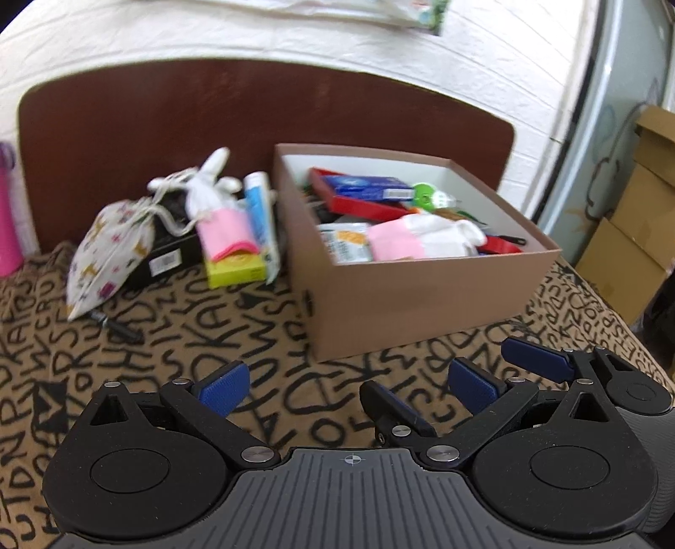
what is distance of the letter-patterned tabletop @ 177,351 to the camera 257 mm
Need depth of the brown cardboard box @ 426,296 from the camera. 276 mm
Tell me by how much the pink-and-white glove @ 220,211 is farther from the camera than the floral drawstring pouch @ 110,258. 99 mm
Judging by depth only, is the point at 334,25 nearer to the viewer than the point at 145,359? no
Looking at this photo, what's the depth of the point at 115,279? 255 mm
What's the camera's distance to the point at 379,334? 295 mm
